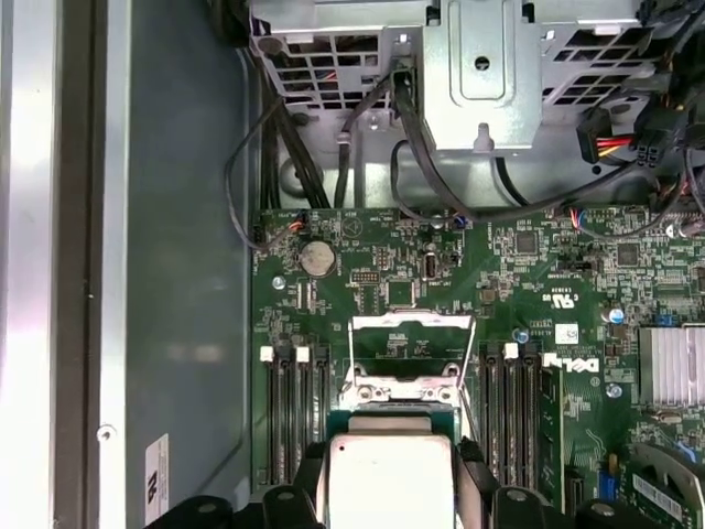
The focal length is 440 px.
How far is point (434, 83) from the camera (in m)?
0.18
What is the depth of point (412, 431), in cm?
15.2
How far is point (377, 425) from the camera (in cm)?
15.3
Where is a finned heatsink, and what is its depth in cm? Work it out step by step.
Position in the image: (675, 369)
Endpoints: (671, 327), (671, 405)
Apparent size = 405 − 327 = 78 px
Real size ≈ 4.2 cm
Depth = focal length × real size ÷ apparent size = 440 × 4.2 ÷ 78 = 23.7 cm
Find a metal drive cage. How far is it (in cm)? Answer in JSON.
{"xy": [484, 67], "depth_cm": 18.0}
